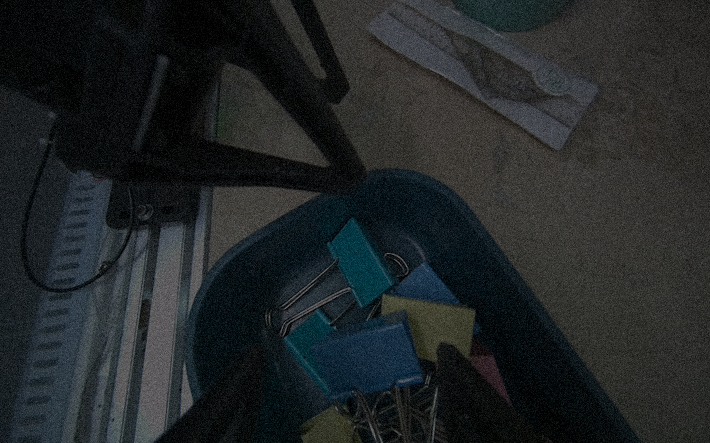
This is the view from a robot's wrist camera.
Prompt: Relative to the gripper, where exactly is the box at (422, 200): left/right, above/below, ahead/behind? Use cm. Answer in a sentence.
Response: My fingers reach the box at (422, 200) once I move 4.3cm to the right, 2.9cm up and 8.1cm forward.

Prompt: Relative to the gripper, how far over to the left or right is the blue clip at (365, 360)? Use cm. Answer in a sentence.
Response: Laterally, the blue clip at (365, 360) lies away from the gripper tips by 0.7cm to the right.

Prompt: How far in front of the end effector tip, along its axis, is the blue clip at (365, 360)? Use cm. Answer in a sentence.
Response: Looking down the gripper's axis, the fingertips are behind the blue clip at (365, 360) by 2.5cm.

